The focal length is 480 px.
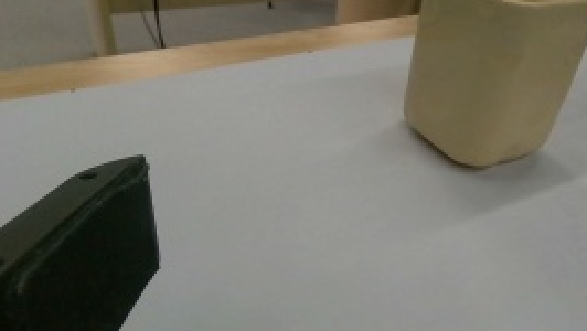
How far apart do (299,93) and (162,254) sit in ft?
0.609

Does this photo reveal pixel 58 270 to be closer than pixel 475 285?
Yes

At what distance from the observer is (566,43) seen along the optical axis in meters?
0.259

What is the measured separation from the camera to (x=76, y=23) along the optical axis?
2322 mm

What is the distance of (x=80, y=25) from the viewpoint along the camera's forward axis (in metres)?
2.308

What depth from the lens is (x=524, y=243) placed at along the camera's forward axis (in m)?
0.251

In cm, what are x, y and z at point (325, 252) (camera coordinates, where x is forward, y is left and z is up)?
(24.4, -1.7, -4.5)

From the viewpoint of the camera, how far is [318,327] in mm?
209

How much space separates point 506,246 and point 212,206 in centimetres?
16.3

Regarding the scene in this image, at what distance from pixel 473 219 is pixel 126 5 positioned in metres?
1.471

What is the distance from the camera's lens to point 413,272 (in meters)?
0.234

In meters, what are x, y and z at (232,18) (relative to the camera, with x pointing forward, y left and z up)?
(2.516, 0.306, 0.757)

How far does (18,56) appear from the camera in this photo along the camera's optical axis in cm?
202.7

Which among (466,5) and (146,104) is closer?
(466,5)

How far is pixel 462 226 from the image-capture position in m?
0.262

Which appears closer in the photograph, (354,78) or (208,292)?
(208,292)

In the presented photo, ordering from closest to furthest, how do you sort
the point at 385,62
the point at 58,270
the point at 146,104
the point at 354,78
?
the point at 58,270, the point at 146,104, the point at 354,78, the point at 385,62

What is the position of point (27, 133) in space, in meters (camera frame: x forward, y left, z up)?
(0.321, 0.168, 0.020)

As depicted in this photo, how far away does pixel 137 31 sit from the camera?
7.563ft

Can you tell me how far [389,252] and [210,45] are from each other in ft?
1.101

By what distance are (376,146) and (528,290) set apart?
0.137 metres

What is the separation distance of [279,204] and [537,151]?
0.629ft

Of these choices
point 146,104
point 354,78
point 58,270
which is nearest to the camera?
point 58,270
